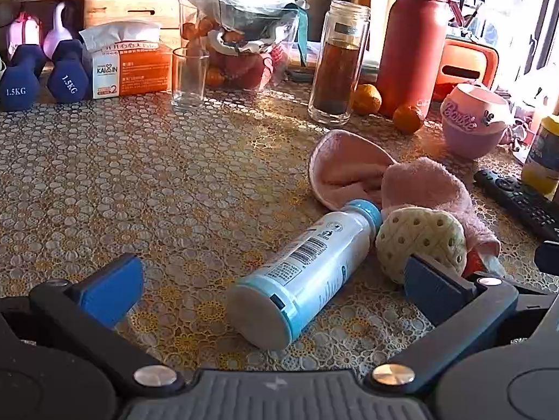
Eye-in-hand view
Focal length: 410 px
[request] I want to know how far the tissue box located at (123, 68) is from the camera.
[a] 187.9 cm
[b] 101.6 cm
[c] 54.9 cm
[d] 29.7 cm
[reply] c
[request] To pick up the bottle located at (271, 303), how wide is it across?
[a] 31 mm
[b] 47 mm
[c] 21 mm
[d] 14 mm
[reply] b
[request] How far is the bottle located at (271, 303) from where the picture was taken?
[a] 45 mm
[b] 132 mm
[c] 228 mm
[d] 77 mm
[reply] c
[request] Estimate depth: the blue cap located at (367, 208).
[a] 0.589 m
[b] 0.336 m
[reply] b
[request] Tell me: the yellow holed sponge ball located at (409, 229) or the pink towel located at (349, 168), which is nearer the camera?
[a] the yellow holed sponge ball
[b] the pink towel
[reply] a
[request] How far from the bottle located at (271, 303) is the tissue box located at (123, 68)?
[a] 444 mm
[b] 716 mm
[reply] a
